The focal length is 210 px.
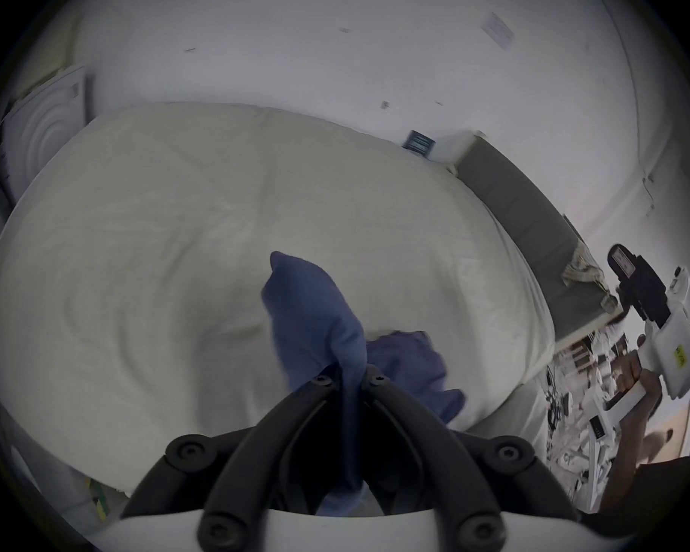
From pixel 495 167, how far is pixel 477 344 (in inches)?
38.45

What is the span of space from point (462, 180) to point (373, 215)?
92.6 centimetres

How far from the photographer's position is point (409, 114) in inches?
35.18

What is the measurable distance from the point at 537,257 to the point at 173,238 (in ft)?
3.778

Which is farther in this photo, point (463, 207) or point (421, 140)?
point (421, 140)

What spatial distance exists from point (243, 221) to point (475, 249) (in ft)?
2.226

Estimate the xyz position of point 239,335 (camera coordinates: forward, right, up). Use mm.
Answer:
(251, -136, -77)

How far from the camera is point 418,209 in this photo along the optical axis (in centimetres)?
61.6

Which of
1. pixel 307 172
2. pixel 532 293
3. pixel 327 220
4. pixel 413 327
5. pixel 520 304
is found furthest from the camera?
pixel 532 293

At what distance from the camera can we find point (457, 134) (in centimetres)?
100.7

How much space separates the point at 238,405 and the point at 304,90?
1126 millimetres

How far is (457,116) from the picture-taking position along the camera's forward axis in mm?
901

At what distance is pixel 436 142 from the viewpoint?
105.2 centimetres

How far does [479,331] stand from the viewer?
1.442 feet

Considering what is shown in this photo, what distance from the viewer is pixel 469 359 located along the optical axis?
1.257 ft

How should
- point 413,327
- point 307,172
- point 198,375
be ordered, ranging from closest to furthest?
1. point 198,375
2. point 413,327
3. point 307,172

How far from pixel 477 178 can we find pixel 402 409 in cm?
128.2

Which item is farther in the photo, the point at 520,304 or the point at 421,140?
the point at 421,140

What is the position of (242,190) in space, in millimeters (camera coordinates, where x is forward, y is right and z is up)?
(378, -206, 169)

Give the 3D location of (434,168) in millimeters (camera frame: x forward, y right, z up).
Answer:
(990, 477, 574)

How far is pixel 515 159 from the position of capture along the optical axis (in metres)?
1.161

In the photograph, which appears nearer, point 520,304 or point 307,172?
point 307,172

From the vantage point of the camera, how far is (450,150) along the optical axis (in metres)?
1.106
